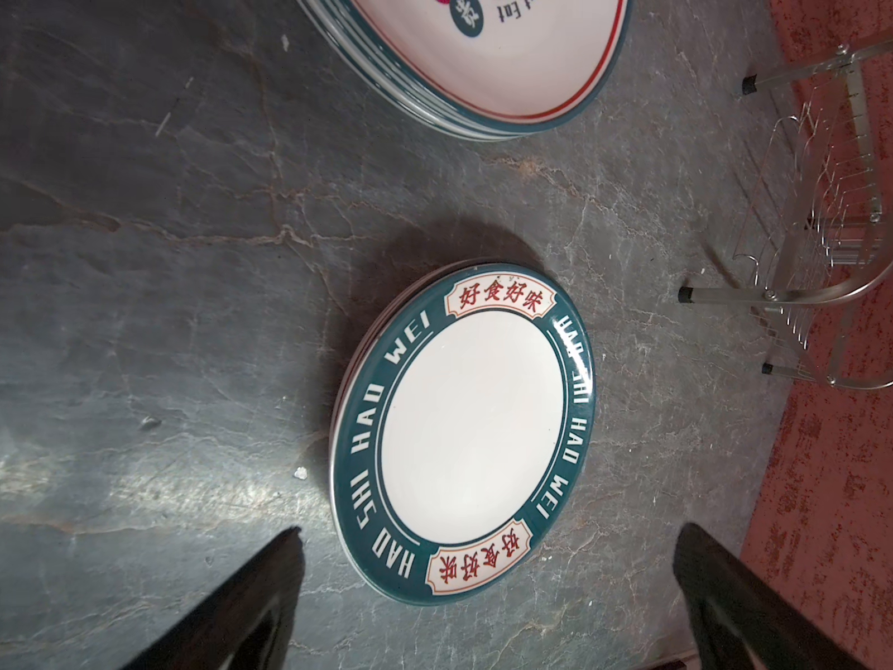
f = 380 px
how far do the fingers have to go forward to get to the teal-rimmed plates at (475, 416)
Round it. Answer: 13 centimeters.
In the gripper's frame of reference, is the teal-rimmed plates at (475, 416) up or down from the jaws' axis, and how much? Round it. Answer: Down: 7 centimeters.
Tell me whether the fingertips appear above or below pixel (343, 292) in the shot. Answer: Below.
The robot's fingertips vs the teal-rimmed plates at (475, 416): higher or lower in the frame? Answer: Lower.
